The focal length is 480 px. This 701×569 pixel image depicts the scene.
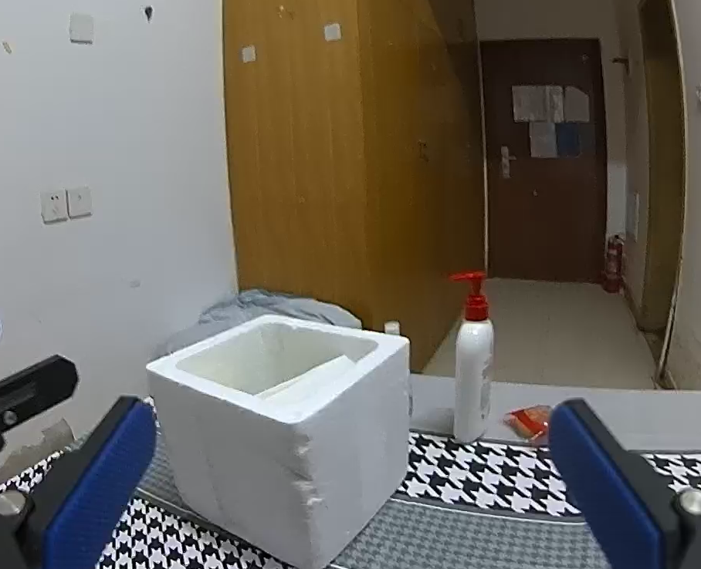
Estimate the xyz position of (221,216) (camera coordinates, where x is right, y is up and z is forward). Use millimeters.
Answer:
(-506, 266, 1804)

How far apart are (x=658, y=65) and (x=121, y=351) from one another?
3.00 meters

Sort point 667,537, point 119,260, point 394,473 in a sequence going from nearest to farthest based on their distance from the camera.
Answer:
point 667,537 < point 394,473 < point 119,260

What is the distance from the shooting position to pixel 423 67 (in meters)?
2.13

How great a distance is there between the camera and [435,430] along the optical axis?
56.1 cm

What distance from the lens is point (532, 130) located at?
3548mm

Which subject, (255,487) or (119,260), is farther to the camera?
(119,260)

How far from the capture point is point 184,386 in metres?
0.36

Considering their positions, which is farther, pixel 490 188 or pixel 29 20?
pixel 490 188

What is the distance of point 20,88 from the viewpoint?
3.131 ft

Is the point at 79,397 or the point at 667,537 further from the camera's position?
the point at 79,397

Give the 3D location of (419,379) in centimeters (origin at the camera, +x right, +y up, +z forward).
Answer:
(10.4, -14.4, 69.9)

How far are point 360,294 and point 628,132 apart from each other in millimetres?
2818

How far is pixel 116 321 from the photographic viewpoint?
4.451 feet

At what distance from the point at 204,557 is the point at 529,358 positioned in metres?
2.34

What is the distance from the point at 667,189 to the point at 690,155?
78.8cm

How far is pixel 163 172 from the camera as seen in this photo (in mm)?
1494

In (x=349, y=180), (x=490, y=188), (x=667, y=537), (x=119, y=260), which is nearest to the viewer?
(x=667, y=537)

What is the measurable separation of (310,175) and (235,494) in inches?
55.78

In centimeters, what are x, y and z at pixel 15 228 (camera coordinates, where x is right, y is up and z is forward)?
(-88.2, 13.8, 101.4)

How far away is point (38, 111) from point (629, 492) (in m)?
1.41

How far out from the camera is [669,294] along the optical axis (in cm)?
238.5

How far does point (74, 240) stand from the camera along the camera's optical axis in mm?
1194
